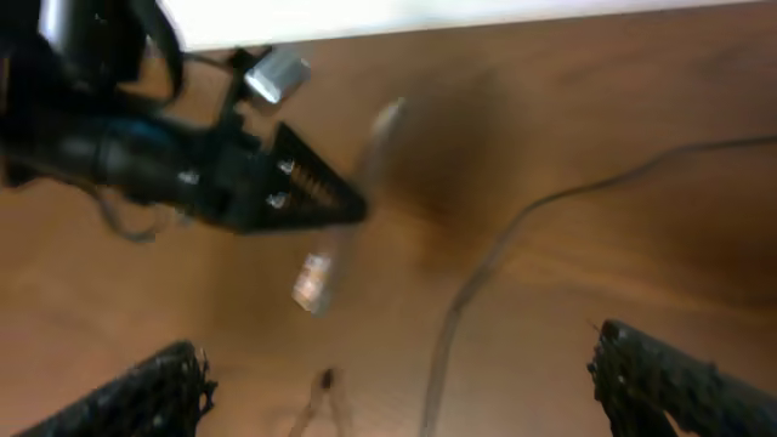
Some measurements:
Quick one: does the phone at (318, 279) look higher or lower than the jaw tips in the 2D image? Higher
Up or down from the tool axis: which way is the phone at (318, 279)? Down
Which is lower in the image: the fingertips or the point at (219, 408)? The point at (219, 408)
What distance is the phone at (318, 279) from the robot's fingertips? About 17.9 cm
